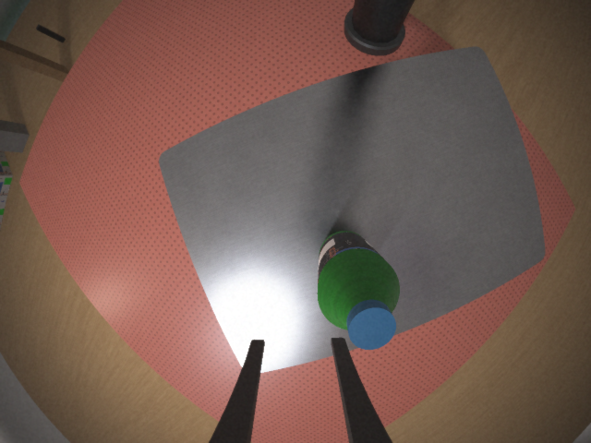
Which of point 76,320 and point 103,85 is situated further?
point 76,320

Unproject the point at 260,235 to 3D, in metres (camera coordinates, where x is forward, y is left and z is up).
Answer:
(0.355, 0.047, -0.019)

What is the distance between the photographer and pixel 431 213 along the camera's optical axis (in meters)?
0.330

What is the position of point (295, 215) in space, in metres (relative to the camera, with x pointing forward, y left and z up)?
(0.348, 0.001, 0.008)

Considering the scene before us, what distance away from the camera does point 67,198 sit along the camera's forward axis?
389 mm

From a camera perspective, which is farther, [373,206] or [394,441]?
[394,441]

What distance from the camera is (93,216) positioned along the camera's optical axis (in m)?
0.384

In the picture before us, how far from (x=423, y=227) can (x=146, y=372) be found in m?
1.808

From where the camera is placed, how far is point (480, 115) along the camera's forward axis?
0.308 m

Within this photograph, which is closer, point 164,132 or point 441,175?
point 441,175

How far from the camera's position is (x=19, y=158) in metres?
1.324

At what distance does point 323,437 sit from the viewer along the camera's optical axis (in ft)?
1.258

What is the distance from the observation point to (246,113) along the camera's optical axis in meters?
0.341

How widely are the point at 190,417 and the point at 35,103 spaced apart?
8.885ft

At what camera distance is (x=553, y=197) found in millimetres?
303

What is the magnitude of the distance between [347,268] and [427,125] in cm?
25.3

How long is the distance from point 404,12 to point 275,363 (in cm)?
51.3

